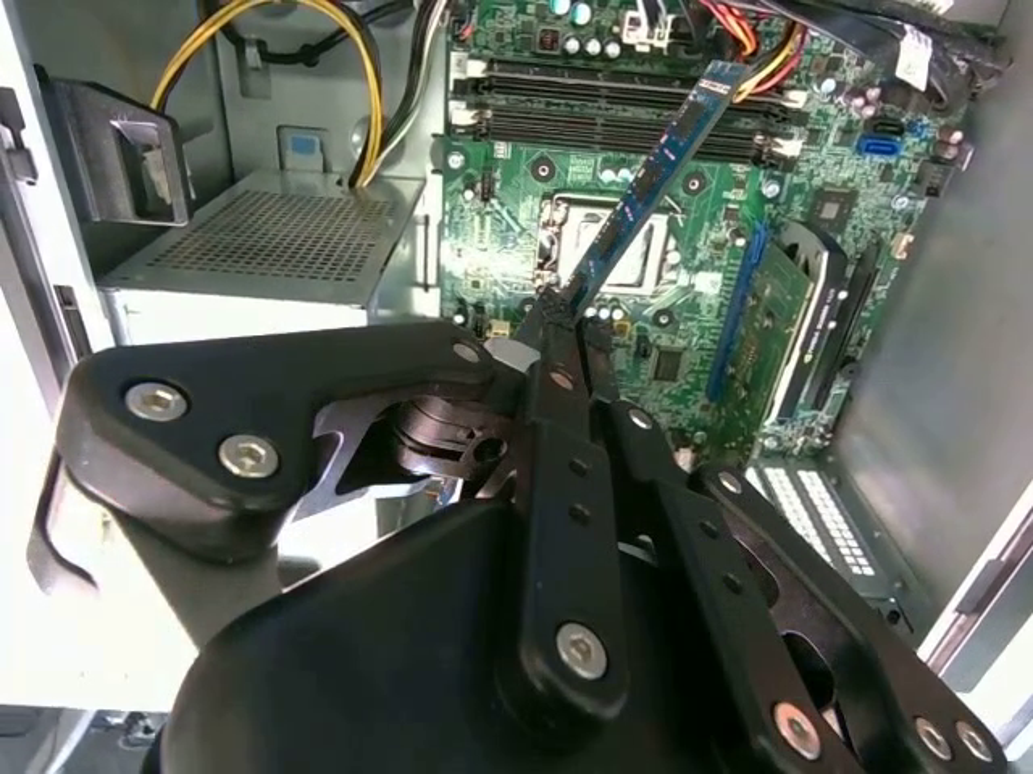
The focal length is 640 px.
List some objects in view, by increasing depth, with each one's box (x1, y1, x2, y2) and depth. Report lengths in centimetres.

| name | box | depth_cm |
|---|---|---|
| black plastic bracket | [40, 73, 192, 226] | 17.6 |
| silver perforated metal box | [100, 171, 423, 343] | 23.3 |
| yellow cable | [152, 0, 383, 185] | 23.5 |
| blue connector | [855, 135, 902, 158] | 29.5 |
| green expansion card | [709, 245, 815, 458] | 30.0 |
| black RAM slot | [813, 242, 881, 408] | 33.0 |
| green motherboard | [441, 0, 970, 461] | 33.6 |

